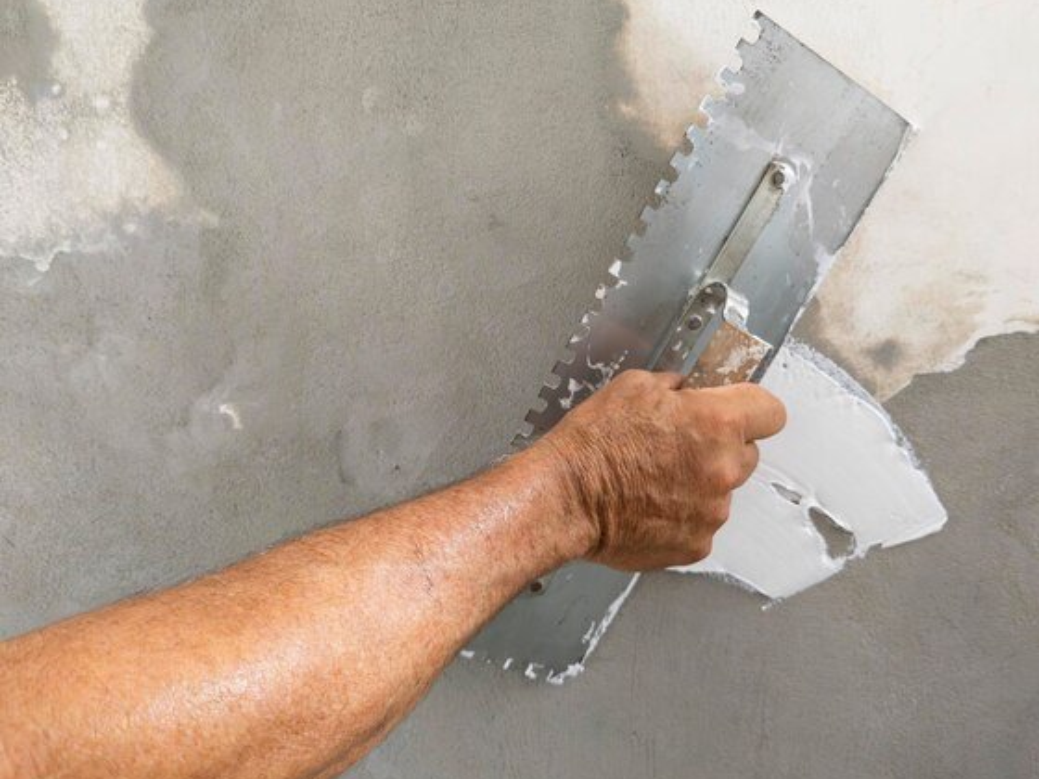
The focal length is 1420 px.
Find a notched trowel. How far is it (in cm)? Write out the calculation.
Position in the image: (711, 286)
Endpoints: (505, 664), (828, 63)
Size in the image = √((828 − 505)² + (664 − 63)²) = 682 px
Physical size ≈ 44.0 cm
Distance from the camera = focal length × physical size / size in the image = 1420 × 44.0 / 682 = 91.6 cm
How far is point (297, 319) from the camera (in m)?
1.004
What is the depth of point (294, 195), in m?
0.991
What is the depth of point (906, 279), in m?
0.966
